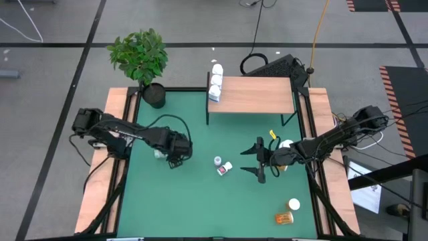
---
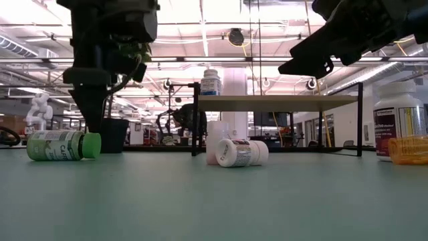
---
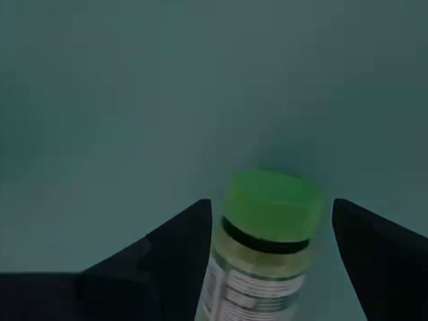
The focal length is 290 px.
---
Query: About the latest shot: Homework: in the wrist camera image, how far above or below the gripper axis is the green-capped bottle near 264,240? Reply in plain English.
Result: Approximately 2.2 centimetres down.
